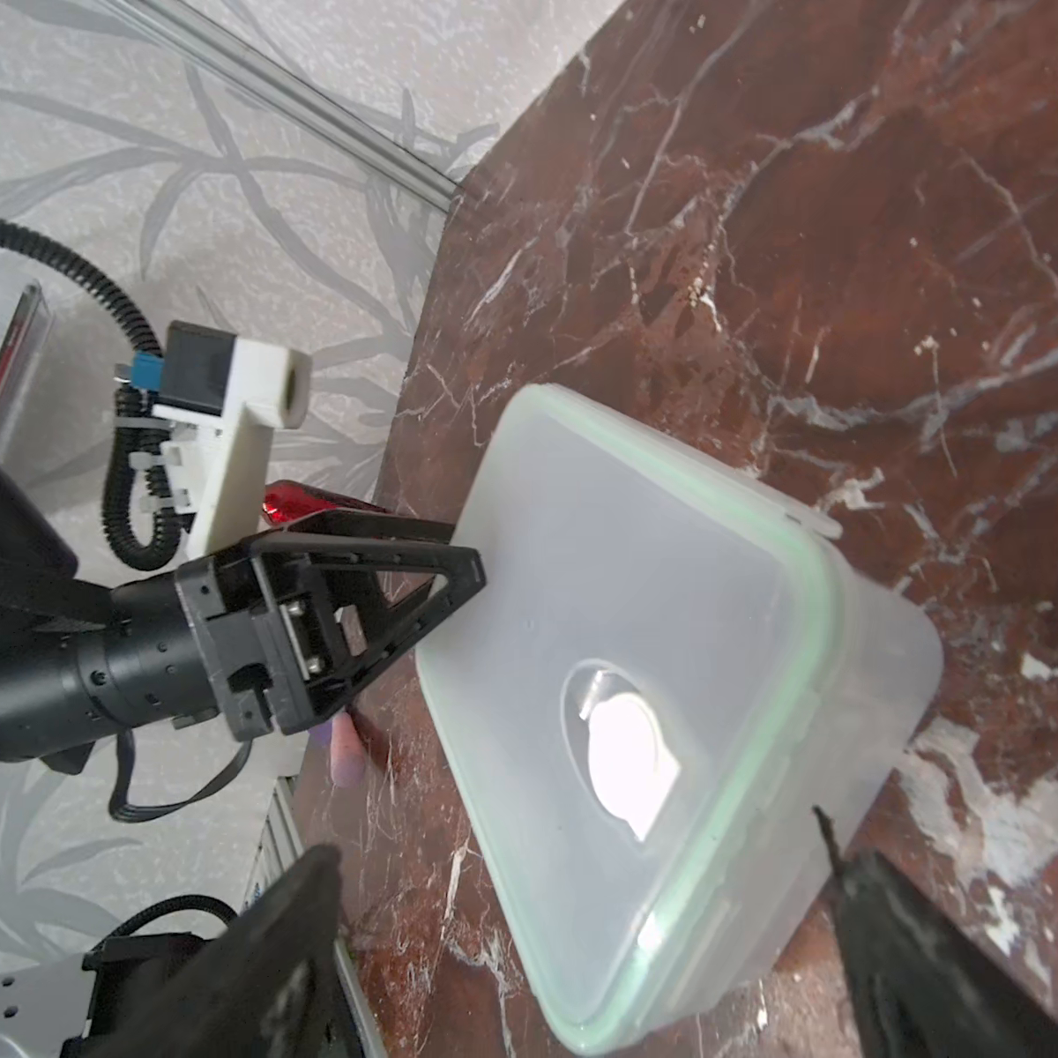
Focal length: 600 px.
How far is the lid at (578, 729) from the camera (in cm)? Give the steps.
Actual span ≈ 14.1 cm
Endpoints: (500, 899), (706, 456)
Span in the image = √((706 - 500)² + (899 - 456)²) = 489 px
Depth = focal length · actual span / span in the image = 600 · 14.1 / 489 = 17.3 cm
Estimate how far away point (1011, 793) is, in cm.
14.9
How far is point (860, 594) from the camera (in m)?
0.130
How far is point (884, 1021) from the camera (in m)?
0.081
